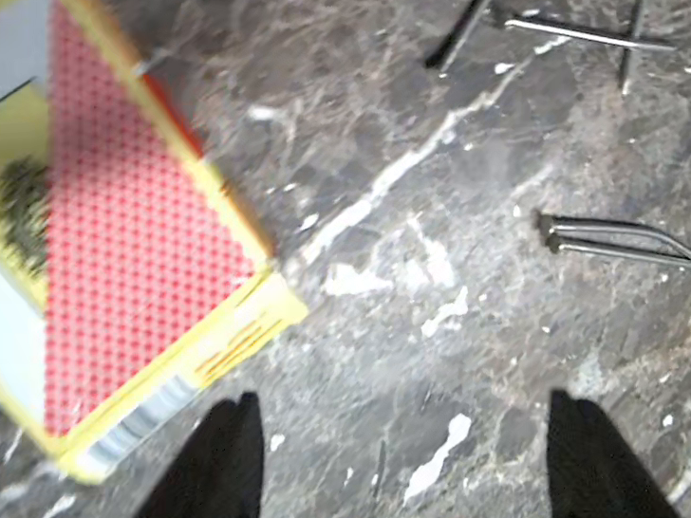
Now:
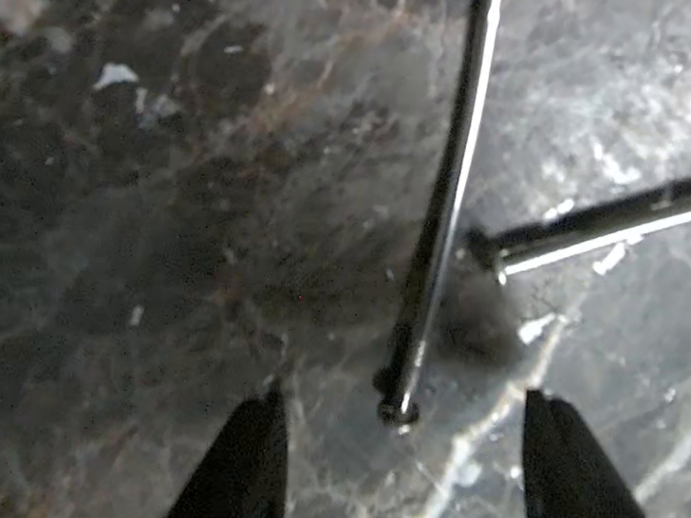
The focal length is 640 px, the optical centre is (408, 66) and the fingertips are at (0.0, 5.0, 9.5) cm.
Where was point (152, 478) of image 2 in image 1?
[300, 59]
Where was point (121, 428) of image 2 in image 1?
[301, 21]
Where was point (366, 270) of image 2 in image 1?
out of view
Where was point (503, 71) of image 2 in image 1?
out of view
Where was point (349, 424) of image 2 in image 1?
[406, 78]
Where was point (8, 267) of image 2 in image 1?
out of view
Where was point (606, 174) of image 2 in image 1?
[553, 5]
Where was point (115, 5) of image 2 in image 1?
out of view
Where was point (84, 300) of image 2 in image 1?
out of view
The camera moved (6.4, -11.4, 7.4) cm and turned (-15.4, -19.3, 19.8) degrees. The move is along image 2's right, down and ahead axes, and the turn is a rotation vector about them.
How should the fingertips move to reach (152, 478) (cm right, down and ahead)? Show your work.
Same point in image 1: (300, 59)
Lens distortion: small
Corrected for the turn = (300, 59) rotated by (15.4, 19.3, -19.8) degrees = (488, -115)
Disparity in y = -115 - 478 = -593 px
Pixels from centre = -115 - 66 = -181 px
Depth = (focal length × move down - pixels from centre × move ahead) / disparity = (640 × (-11.4) - (-181) × 7.4) / (-593) = (-7296 - (-1339.4)) / (-593) = -5956.6 / (-593) = 10.0 cm
Right of the camera ≈ -4.0 cm
Down from the camera ≈ 6.0 cm
From the fingertips = (right, down, depth) - fingertips = (-4.0, 6.0, 10.0) - (0.0, 5.0, 9.5) = (-4.0, 1.0, 0.5) cm
Between the fingers? maybe
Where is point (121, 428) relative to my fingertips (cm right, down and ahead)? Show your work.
Same point in image 1: (301, 21)
Lens distortion: small
Corrected for the turn = (301, 21) rotated by (15.4, 19.3, -19.8) degrees = (475, -154)
Disparity in y = -154 - 428 = -582 px
Pixels from centre = -154 - 66 = -220 px
Depth = (focal length × move down - pixels from centre × move ahead) / disparity = (640 × (-11.4) - (-220) × 7.4) / (-582) = (-7296 - (-1628)) / (-582) = -5668 / (-582) = 9.7 cm
Right of the camera ≈ -4.4 cm
Down from the camera ≈ 5.2 cm
From the fingertips = (right, down, depth) - fingertips = (-4.4, 5.2, 9.7) - (0.0, 5.0, 9.5) = (-4.4, 0.2, 0.2) cm
Between the fingers? maybe
